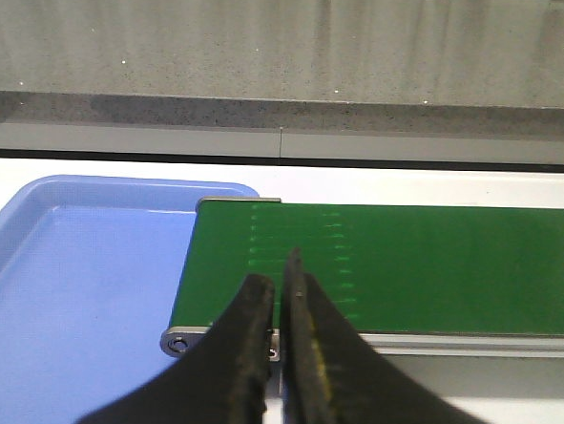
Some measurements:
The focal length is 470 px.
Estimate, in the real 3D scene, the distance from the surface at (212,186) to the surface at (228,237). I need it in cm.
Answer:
14.2
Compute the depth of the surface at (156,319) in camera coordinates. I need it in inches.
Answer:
16.1
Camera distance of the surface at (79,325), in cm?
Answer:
40.2
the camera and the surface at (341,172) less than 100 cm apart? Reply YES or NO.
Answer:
YES
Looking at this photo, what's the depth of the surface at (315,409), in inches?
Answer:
2.6
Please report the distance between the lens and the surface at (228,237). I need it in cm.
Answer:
40.2
